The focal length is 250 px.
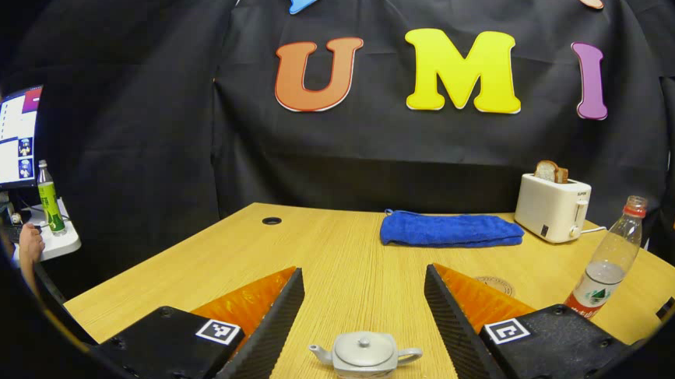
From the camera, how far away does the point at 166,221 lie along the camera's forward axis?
2.372 ft

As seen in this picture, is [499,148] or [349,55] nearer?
[499,148]

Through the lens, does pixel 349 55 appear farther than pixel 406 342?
Yes

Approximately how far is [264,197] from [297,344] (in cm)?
64.7

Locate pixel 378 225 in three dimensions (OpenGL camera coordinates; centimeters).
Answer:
(10.3, -10.4, -61.9)

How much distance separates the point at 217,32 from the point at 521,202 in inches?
50.47

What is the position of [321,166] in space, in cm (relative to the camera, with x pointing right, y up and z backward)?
(-4.7, 7.5, -72.9)

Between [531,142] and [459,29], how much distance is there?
444mm

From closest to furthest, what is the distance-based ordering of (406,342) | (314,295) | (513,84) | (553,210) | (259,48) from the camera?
(406,342) → (314,295) → (553,210) → (513,84) → (259,48)

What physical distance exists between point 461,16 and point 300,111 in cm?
62.6

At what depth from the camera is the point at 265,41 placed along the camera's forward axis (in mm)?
747

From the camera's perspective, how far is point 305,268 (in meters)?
0.417

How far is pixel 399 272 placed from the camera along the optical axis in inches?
15.68

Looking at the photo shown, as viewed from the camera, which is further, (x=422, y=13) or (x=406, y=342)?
(x=422, y=13)

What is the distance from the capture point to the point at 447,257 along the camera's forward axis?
431 mm

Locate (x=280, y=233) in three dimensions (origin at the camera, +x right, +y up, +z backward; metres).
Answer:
(-0.133, -0.118, -0.562)

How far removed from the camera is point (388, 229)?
0.529m

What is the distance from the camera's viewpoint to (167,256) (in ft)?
1.270

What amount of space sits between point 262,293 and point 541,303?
37.7cm

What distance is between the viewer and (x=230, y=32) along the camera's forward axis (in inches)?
30.30

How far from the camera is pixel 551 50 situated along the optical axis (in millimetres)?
435

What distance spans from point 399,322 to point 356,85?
2.217 ft

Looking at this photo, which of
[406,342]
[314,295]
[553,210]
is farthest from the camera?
[553,210]
